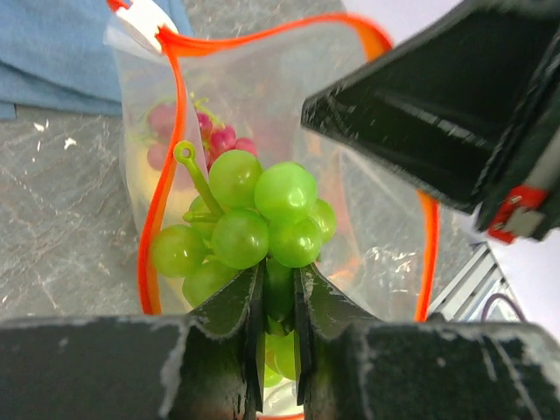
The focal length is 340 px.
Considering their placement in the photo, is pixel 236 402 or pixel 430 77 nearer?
pixel 236 402

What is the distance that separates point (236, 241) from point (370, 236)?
1.177 ft

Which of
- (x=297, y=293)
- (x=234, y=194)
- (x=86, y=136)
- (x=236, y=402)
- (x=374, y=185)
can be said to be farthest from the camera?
(x=374, y=185)

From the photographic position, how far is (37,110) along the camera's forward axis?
0.947 feet

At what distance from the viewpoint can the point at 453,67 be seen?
0.347 feet

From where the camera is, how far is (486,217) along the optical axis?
3.99 inches

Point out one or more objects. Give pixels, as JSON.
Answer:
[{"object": "red-orange zipper strip", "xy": [178, 114]}, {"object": "white slider", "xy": [144, 22]}]

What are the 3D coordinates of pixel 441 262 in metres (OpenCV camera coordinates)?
(0.244, 0.084, 0.532)

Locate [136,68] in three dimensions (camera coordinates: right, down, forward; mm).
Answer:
(-141, -133, 320)

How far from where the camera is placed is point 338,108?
138 millimetres

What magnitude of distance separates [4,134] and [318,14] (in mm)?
469

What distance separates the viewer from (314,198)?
12.1cm

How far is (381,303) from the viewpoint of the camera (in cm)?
41.8

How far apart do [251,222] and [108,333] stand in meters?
0.08

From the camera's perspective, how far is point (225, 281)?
0.13 metres

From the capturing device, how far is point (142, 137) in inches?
12.29

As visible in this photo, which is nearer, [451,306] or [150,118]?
[150,118]

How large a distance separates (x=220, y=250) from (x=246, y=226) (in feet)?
0.04
